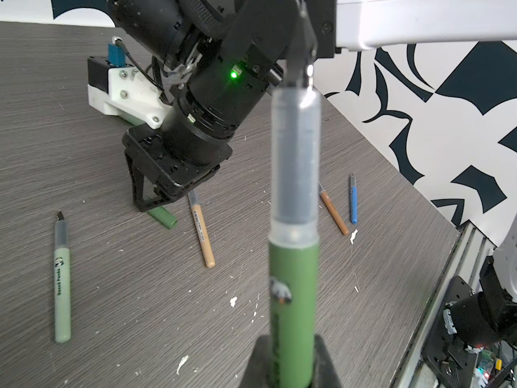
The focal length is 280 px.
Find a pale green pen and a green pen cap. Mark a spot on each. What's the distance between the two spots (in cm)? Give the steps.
Pale green pen: pixel (62, 285), depth: about 25.1 cm
Green pen cap: pixel (161, 217), depth: about 33.4 cm
Difference across the image: about 7.4 cm
Depth difference = 33.4 - 25.1 = 8.3 cm
Straight-line distance = sqrt(difference across the image^2 + depth difference^2) = sqrt(7.4^2 + 8.3^2) = 11.1 cm
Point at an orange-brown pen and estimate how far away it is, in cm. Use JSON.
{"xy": [333, 213], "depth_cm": 47.1}
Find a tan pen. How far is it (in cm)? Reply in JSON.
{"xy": [202, 233], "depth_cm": 34.1}
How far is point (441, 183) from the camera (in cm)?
68.4
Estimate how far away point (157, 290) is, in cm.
29.1
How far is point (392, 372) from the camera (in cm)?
35.2
